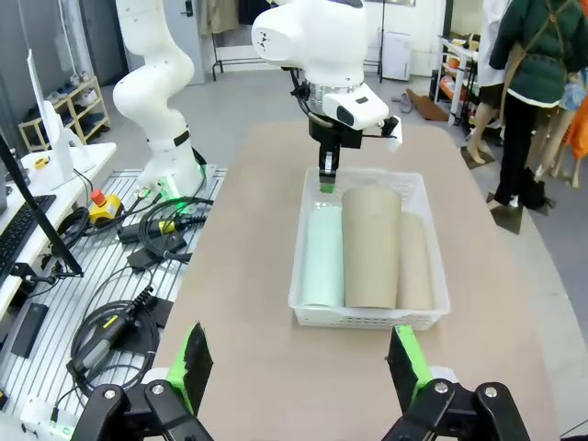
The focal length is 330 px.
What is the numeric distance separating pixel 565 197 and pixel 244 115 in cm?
276.5

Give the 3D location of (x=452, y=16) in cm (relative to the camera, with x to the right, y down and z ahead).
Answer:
(179.1, -247.9, 294.2)

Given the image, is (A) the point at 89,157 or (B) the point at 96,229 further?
(A) the point at 89,157

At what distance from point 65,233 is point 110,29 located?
4.920 meters

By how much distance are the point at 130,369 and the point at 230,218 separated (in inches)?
14.38

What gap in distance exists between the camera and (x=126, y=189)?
0.971 meters

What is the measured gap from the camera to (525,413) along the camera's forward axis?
34.0 cm

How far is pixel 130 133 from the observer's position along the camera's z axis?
2.872m

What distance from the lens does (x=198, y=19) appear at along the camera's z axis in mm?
3067

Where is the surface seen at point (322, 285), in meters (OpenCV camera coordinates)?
(0.036, 0.068, 0.434)

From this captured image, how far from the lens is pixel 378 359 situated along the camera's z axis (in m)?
0.429

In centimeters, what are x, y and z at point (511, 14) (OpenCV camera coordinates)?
(104.6, -106.2, 111.8)

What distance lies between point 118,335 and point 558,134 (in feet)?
7.720

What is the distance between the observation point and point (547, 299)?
4.465 feet

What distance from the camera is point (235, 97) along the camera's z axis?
3183mm

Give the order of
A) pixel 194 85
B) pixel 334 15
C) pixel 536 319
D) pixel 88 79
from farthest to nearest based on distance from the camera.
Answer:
pixel 194 85, pixel 88 79, pixel 536 319, pixel 334 15

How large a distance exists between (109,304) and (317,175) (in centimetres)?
52.8

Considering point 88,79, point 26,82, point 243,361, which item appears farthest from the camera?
point 88,79

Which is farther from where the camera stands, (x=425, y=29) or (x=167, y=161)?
(x=425, y=29)

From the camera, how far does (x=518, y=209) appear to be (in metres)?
1.847

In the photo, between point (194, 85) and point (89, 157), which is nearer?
point (89, 157)

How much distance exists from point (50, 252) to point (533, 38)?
212.8 centimetres

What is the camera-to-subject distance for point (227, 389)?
1.335 ft
